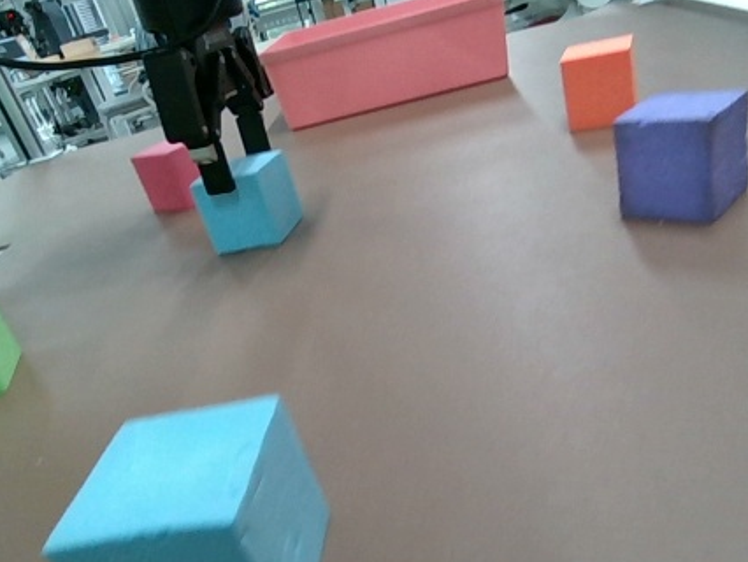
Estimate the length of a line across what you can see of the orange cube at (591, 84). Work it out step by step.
Real size ~ 6.0 cm
Edges: (565, 88), (634, 78)
Apparent size = sqrt((634 - 565)**2 + (88 - 78)**2) = 70 px
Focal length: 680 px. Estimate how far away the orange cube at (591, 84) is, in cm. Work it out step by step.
Distance from the camera = focal length * real size / apparent size = 680 * 6.0 / 70 = 58.3 cm
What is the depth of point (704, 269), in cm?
36.2
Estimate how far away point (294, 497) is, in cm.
23.2
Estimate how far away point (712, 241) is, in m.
0.39
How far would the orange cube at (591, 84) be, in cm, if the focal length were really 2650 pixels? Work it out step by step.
Distance from the camera = focal length * real size / apparent size = 2650 * 6.0 / 70 = 227.1 cm
